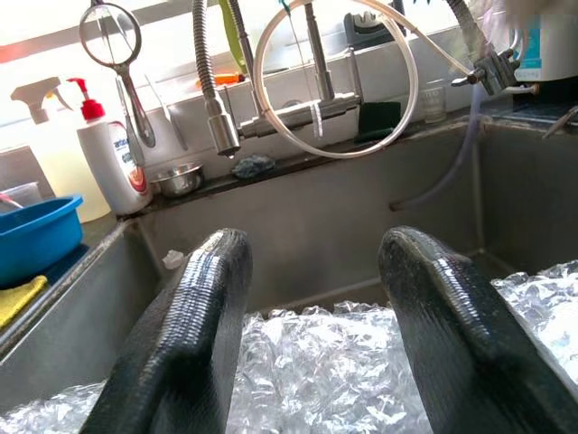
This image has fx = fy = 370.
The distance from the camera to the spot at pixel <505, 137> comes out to 47.0 cm.
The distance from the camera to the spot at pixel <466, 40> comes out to 37.8 cm.
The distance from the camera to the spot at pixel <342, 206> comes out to 55.7 cm.
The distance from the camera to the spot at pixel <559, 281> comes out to 12.9 cm.
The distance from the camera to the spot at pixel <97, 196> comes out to 52.8 cm.
